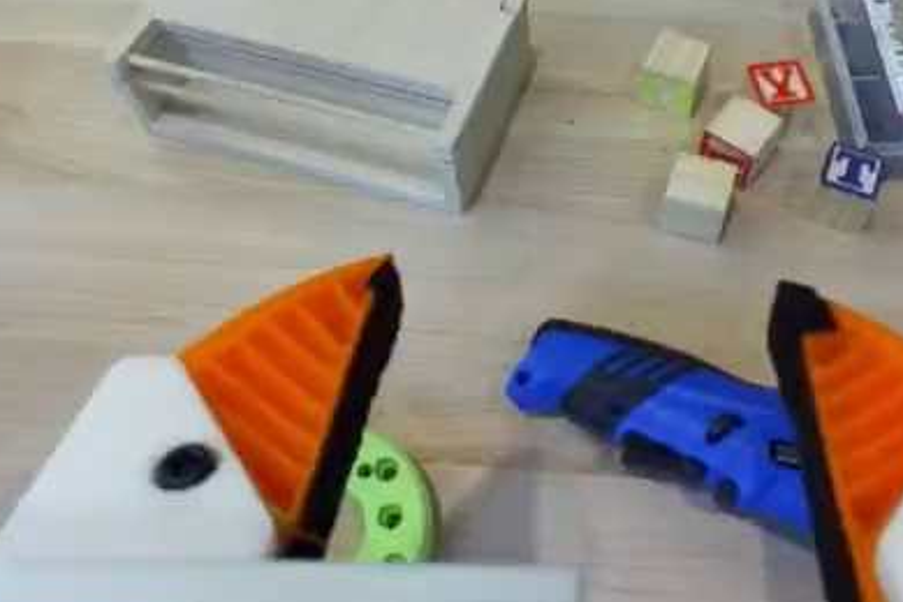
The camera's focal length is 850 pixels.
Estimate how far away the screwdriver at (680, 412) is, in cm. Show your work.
Physical size ≈ 5.1 cm
Edge pixels: (652, 476), (703, 361)
Size in the image = √((703 - 652)² + (476 - 361)²) = 126 px
Depth = focal length · physical size / size in the image = 850 · 5.1 / 126 = 34.4 cm
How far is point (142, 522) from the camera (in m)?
0.11
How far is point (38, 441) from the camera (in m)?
0.37
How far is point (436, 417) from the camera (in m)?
0.38
